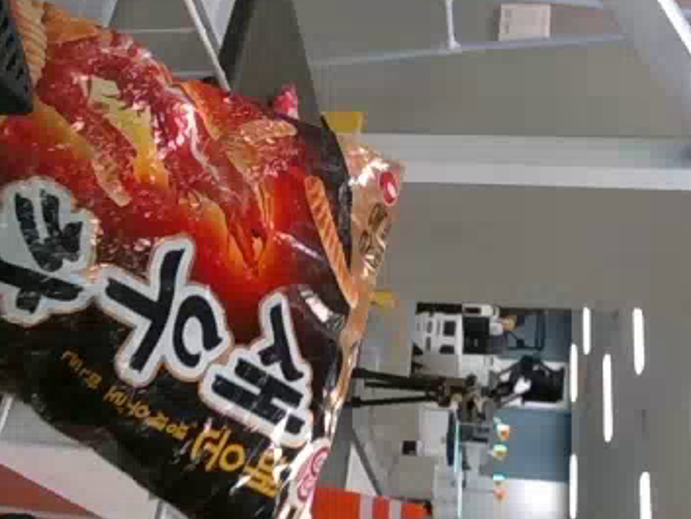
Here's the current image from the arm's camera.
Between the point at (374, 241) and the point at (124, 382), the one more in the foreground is the point at (124, 382).
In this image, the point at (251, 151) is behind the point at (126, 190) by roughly 3.9 centimetres.
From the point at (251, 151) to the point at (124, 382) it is 9.4 centimetres.
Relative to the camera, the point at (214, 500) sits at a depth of 23.9 centimetres.
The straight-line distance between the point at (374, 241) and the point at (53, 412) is 13.5 centimetres.
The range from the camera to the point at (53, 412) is 22.4 centimetres.
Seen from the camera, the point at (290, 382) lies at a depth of 25.1 centimetres.
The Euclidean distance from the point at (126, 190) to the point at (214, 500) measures 10.0 centimetres.
